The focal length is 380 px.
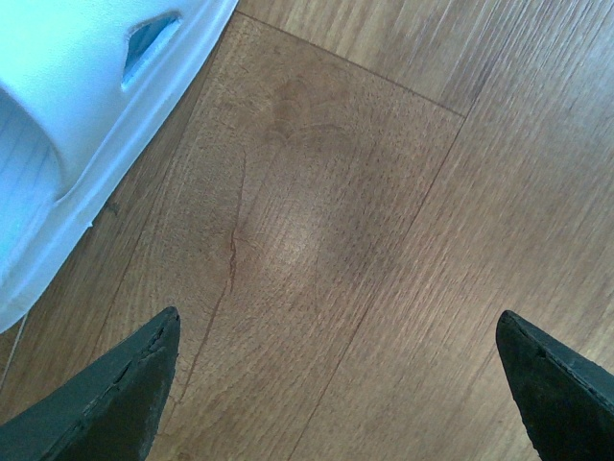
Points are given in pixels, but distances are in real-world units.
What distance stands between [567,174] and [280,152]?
115mm

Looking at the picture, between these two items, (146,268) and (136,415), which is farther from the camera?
(146,268)

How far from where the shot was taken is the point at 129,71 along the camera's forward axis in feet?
0.430

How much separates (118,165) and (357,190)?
0.097 metres

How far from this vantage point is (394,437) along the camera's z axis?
167 millimetres

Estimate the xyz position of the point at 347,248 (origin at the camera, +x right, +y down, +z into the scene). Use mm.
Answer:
(17, 6, 159)

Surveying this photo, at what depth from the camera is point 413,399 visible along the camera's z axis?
0.165 m

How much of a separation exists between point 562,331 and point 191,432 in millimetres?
168

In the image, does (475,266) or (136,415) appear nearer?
(136,415)

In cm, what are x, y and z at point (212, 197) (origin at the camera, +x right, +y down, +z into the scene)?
(-4.0, -1.6, 16.1)

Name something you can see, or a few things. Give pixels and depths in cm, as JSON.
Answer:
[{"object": "wood plank floor", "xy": [316, 193], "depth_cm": 15.8}]

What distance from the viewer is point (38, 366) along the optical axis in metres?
0.176

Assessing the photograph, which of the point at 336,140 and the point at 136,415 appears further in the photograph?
the point at 336,140

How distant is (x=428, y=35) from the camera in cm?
14.8

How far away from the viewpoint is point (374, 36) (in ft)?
0.491

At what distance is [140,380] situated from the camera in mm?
77

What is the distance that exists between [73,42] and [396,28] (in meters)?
0.113

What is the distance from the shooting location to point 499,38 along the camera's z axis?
147 millimetres
